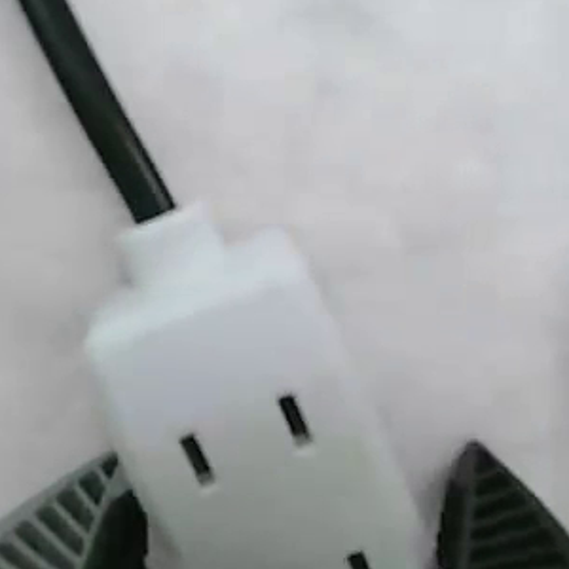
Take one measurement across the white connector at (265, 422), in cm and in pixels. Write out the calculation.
Physical span ≈ 3.2 cm
Endpoints: (131, 483), (356, 382)
Span in the image = √((356 − 131)² + (483 − 382)²) = 247 px
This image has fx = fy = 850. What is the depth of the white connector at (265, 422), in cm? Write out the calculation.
Depth = focal length × physical span ÷ span in the image = 850 × 3.2 ÷ 247 = 11.0 cm
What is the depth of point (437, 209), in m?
0.12
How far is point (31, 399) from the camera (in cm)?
12.7
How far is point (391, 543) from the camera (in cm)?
11.4
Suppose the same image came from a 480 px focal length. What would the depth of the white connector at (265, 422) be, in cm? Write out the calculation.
Depth = focal length × physical span ÷ span in the image = 480 × 3.2 ÷ 247 = 6.2 cm
